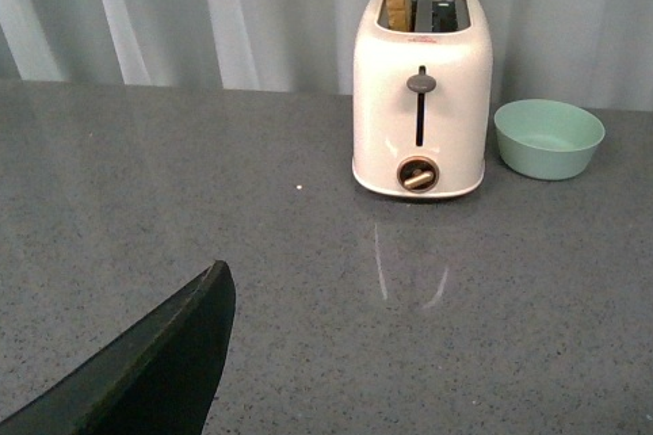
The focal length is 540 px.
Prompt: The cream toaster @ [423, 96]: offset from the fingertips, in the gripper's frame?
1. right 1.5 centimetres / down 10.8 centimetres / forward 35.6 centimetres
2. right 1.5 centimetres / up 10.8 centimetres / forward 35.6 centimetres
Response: 1.

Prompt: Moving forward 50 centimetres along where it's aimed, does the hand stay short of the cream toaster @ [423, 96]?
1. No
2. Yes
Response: 1.

